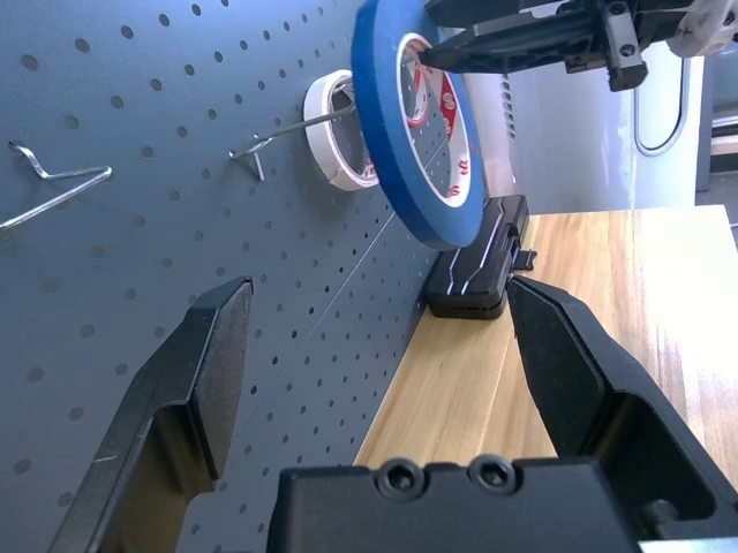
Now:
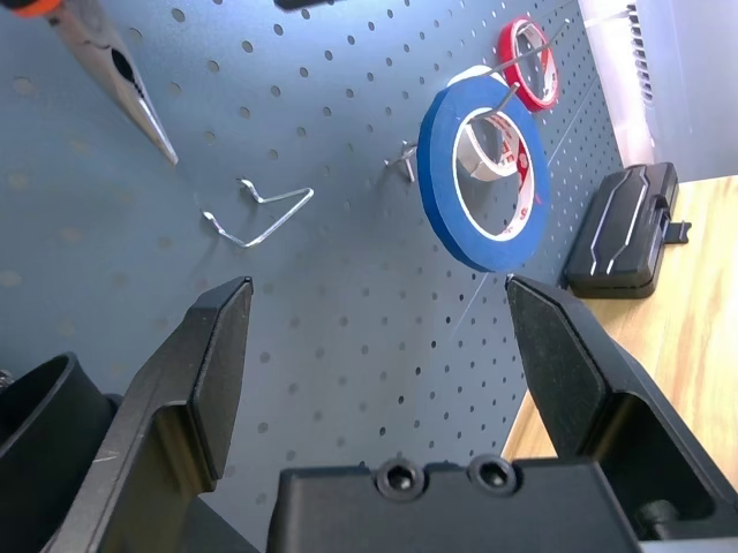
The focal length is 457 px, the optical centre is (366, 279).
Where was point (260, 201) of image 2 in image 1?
[43, 175]
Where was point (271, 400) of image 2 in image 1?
[40, 427]
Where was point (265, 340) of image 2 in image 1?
[39, 351]
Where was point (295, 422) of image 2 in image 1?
[77, 453]
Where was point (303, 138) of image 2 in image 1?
[120, 110]
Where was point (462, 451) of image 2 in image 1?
hidden
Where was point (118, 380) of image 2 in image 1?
out of view
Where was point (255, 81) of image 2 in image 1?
[50, 26]
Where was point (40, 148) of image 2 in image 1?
out of view
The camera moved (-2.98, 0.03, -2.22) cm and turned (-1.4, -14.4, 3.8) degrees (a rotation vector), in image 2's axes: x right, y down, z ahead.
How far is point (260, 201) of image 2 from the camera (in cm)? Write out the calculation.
Same point in image 1: (43, 175)
Lens distortion: small
With the camera's turn undone = (43, 175) rotated by (1.4, 14.4, -3.8) degrees = (185, 193)
Shift in x = 185 - 260 = -75 px
Pixels from centre = 185 - 366 = -181 px
Depth = (focal length * move right - pixels from centre * move ahead) / shift = (457 * (-2.98) - (-181) * (-2.22)) / (-75) = (-1361.86 - 401.82) / (-75) = -1763.68 / (-75) = 23.5 cm
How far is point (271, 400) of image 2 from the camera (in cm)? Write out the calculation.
Same point in image 1: (40, 427)
Lens distortion: small
With the camera's turn undone = (40, 427) rotated by (1.4, 14.4, -3.8) degrees = (199, 412)
Shift in x = 199 - 271 = -72 px
Pixels from centre = 199 - 366 = -167 px
Depth = (focal length * move right - pixels from centre * move ahead) / shift = (457 * (-2.98) - (-167) * (-2.22)) / (-72) = (-1361.86 - 370.74) / (-72) = -1732.6 / (-72) = 24.1 cm
